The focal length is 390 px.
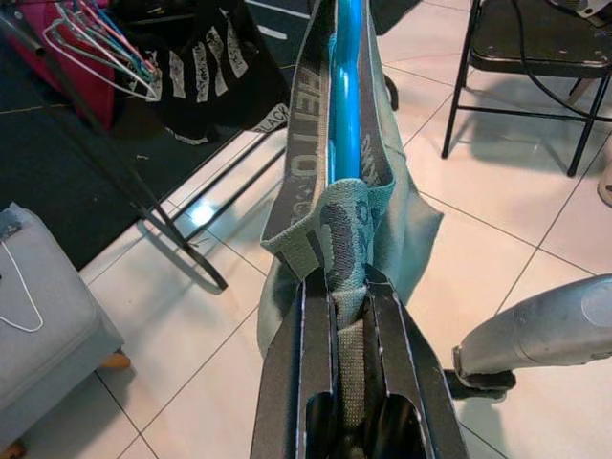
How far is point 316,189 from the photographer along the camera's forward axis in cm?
13.4

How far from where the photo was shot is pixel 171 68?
3.035 ft

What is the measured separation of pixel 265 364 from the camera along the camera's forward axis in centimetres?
7.4

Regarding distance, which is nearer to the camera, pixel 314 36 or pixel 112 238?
pixel 314 36

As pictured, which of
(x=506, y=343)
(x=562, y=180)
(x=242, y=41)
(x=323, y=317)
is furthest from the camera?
(x=562, y=180)

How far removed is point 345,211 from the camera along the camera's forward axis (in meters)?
0.093

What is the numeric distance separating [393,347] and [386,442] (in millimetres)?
16

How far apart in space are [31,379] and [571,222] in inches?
55.94

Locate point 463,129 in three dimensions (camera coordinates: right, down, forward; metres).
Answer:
(0.570, -0.364, 1.427)

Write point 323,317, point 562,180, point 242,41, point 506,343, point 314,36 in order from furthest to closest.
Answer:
point 562,180 → point 242,41 → point 506,343 → point 314,36 → point 323,317

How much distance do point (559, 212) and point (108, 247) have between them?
4.712ft

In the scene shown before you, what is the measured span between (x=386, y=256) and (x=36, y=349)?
942 mm

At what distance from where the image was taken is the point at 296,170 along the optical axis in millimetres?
149

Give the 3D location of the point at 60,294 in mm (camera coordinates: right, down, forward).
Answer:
(-565, 151, 876)

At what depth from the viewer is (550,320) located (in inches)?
18.78

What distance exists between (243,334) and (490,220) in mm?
806

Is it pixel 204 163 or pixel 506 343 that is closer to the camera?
pixel 506 343

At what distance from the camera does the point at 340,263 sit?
0.297 ft

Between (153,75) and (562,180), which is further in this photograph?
(562,180)

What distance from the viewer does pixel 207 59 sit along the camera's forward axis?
928mm

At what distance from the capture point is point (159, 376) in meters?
1.037

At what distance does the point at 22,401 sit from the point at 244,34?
3.064 ft

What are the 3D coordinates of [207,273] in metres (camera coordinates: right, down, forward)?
(-0.292, 0.130, 1.120)
